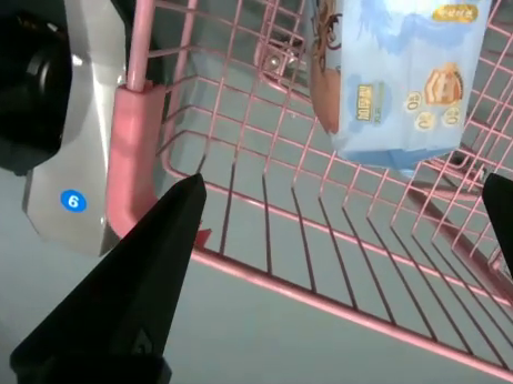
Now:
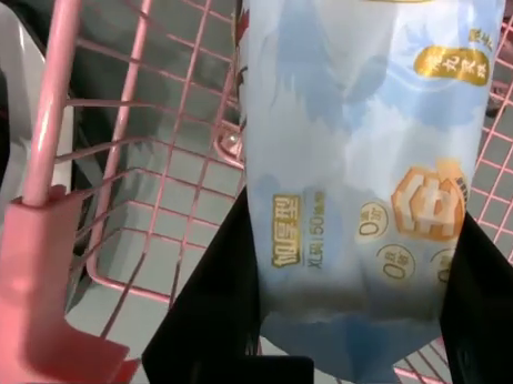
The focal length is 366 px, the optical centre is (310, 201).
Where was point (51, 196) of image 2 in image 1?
[145, 86]
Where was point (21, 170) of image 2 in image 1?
[85, 85]
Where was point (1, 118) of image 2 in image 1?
[60, 39]
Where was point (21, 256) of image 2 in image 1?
[127, 132]
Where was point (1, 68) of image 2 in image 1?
out of view
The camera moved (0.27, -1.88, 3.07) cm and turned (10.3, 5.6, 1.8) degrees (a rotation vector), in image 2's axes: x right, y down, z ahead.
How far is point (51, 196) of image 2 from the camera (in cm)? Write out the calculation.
Same point in image 1: (145, 86)
Lens distortion: small
Corrected for the turn = (145, 86) rotated by (-10.3, -5.6, -1.8) degrees = (105, 157)
Shift in x = 105 − 51 = 54 px
Pixels from centre = 105 − 310 = -205 px
Depth = (focal length × move right − pixels from centre × move ahead) / shift = (366 × 0.27 − (-205) × 3.07) / 54 = (98.82 − (-629.35)) / 54 = 728.17 / 54 = 13.5 cm
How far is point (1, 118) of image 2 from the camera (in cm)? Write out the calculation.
Same point in image 1: (60, 39)
Lens distortion: small
Corrected for the turn = (60, 39) rotated by (-10.3, -5.6, -1.8) degrees = (17, 112)
Shift in x = 17 − 1 = 16 px
Pixels from centre = 17 − 310 = -293 px
Depth = (focal length × move right − pixels from centre × move ahead) / shift = (366 × 0.27 − (-293) × 3.07) / 16 = (98.82 − (-899.51)) / 16 = 998.33 / 16 = 62.4 cm
